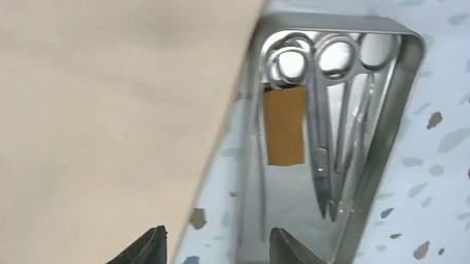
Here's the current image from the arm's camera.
The orange strip: how wide? (Unit: inches)
0.9 inches wide.
Calculate the distance from the orange strip at [285, 124] to the silver tray at [390, 140]. (Unit: inches)
Straight line: 2.6 inches.
